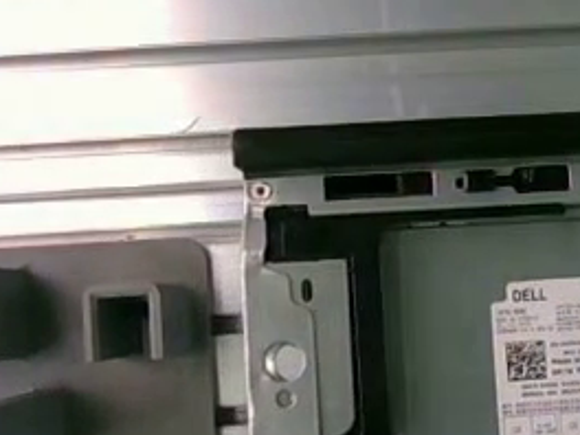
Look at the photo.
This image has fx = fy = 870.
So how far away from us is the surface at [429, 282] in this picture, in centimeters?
About 21.9 cm

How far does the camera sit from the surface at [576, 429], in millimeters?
About 212 mm

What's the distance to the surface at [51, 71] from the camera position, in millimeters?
About 403 mm

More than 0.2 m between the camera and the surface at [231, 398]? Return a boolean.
True

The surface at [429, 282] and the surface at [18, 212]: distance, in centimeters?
About 23.6 cm

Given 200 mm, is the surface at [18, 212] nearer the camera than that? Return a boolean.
False

